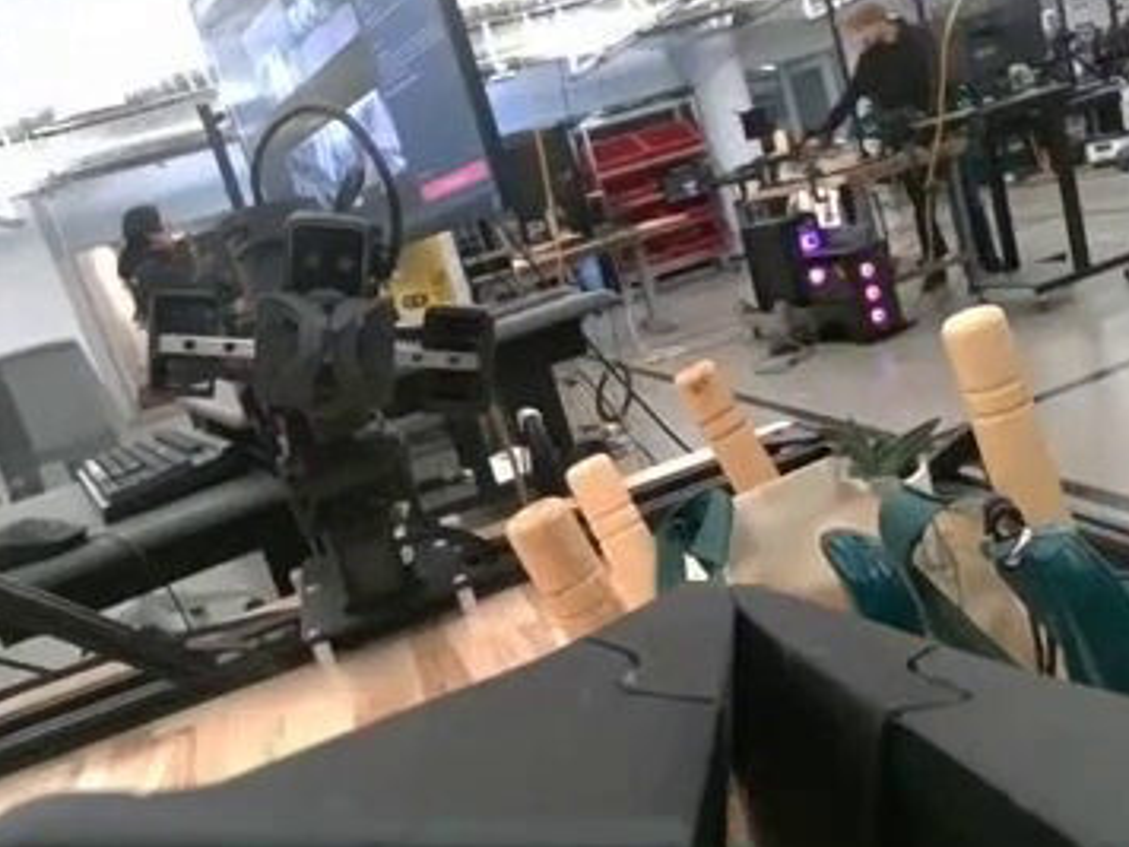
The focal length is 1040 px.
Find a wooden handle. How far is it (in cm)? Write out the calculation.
Position in the image: (708, 398)
Opposite edges: (692, 365), (756, 482)
Apparent size = sqrt((756 - 692)^2 + (482 - 365)^2) = 133 px
Real size: about 4.8 cm
Distance from the camera = focal length * real size / apparent size = 1040 * 4.8 / 133 = 37.5 cm
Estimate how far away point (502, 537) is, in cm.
81.6
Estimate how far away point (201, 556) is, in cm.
105.2
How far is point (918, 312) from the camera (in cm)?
551.9
